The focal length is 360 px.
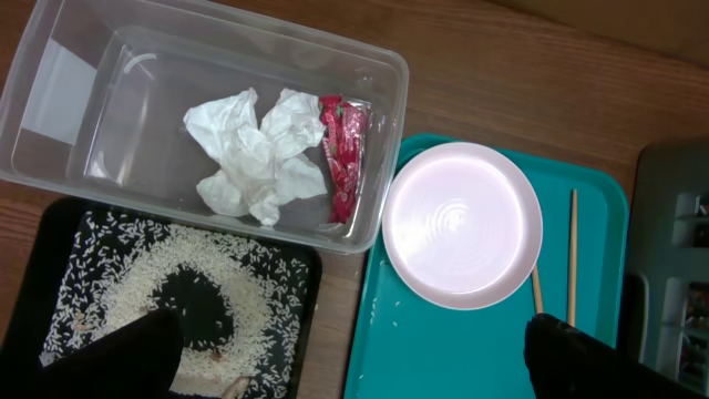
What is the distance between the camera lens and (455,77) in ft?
1.448

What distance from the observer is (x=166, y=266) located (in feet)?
1.237

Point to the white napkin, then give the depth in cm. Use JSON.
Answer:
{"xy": [254, 155], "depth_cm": 35.8}

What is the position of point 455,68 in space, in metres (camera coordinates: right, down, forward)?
(0.124, -0.164, 0.442)

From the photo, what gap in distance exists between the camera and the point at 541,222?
0.411 m

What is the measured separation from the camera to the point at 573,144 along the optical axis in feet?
1.480

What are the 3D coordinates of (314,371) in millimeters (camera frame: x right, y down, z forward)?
(-45, 184, 386)

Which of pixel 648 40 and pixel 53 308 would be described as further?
pixel 648 40

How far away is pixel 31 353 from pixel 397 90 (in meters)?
0.439

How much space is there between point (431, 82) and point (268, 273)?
11.56 inches

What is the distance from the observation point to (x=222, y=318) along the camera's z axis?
379mm

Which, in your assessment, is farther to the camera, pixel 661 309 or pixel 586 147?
pixel 586 147

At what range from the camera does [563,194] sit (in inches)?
17.33

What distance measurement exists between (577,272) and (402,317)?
0.222 meters

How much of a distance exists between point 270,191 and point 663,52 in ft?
1.786

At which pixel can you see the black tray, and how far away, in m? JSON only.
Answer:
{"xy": [305, 331], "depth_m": 0.385}

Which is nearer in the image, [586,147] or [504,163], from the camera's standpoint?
[504,163]

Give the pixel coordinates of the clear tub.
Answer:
(100, 111)

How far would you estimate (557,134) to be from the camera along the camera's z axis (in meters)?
0.450

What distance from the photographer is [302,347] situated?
0.384 metres
